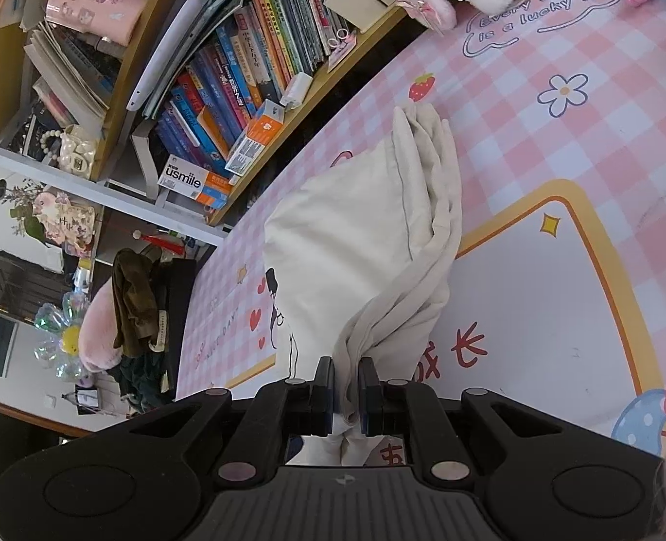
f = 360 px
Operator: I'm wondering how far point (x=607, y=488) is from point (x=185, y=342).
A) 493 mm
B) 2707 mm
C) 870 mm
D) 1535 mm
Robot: C) 870 mm
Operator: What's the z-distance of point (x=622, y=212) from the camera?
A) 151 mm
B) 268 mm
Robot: A) 151 mm
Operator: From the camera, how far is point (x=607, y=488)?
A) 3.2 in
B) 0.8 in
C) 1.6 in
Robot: C) 1.6 in
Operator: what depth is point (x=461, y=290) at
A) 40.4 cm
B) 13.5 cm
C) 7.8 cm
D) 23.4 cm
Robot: D) 23.4 cm
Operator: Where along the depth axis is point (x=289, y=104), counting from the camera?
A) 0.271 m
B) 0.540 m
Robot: B) 0.540 m
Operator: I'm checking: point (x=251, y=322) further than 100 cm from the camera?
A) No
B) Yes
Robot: A) No
